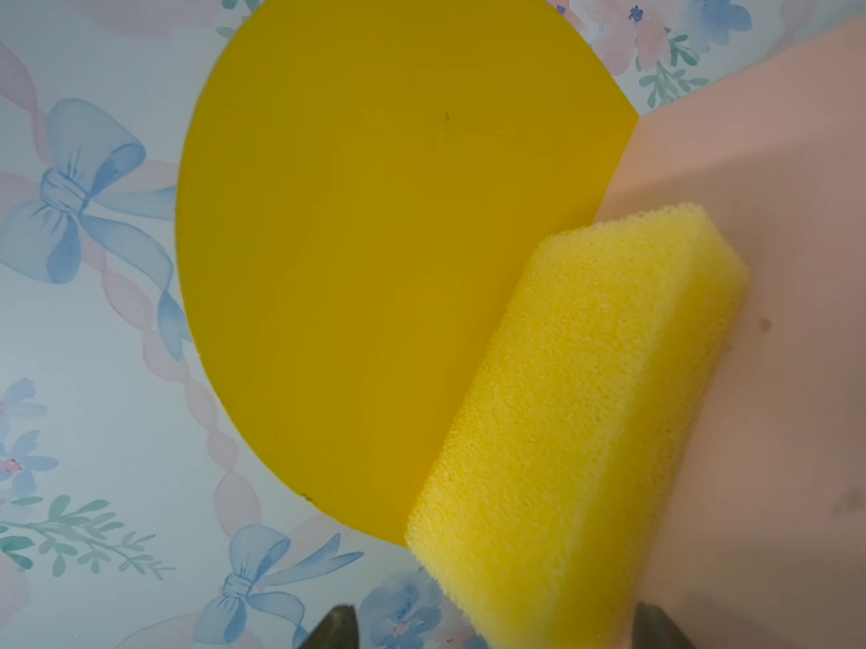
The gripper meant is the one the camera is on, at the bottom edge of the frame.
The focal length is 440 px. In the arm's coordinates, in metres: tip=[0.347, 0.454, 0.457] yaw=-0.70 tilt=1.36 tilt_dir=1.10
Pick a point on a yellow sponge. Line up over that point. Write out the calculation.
Yellow sponge: pixel (579, 427)
Going straight down, the gripper lands at: (537, 645)
Gap right in the image ≈ 0.026 m
Gap up in the image ≈ 0.040 m
Image right, in the arm's axes = (cos(yaw), sin(yaw)) = (cos(-0.70), sin(-0.70)) = (0.765, -0.644)
Image up, in the arm's axes = (-sin(yaw), cos(yaw)) = (0.644, 0.765)
Move = gap right × image right + gap up × image up = 0.026 × (0.765, -0.644) + 0.040 × (0.644, 0.765) = (0.046, 0.014) m
Target = tip + move = (0.347, 0.454) + (0.046, 0.014) = (0.393, 0.468) m
Length of the move = √(0.046² + 0.014²) = 0.048 m
Lined up before moving (within 0.02 m)? 0.048 ≥ 0.02, so no
